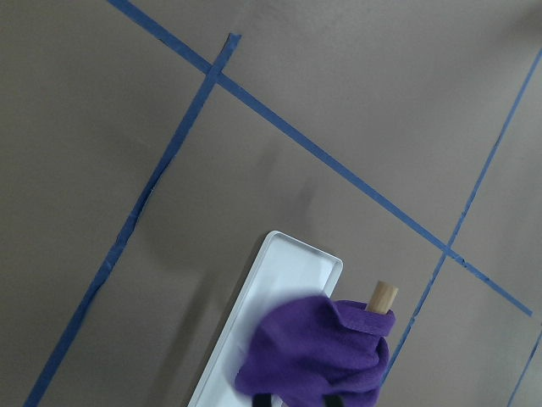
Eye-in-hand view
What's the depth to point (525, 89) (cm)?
Roughly 57 cm
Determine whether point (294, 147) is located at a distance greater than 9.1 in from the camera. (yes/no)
Yes
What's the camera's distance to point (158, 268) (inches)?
Roughly 14 in
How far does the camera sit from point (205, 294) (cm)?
Roughly 37 cm
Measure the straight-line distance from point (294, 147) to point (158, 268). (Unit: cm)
Roughly 17 cm
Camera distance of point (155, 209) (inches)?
Roughly 13 in
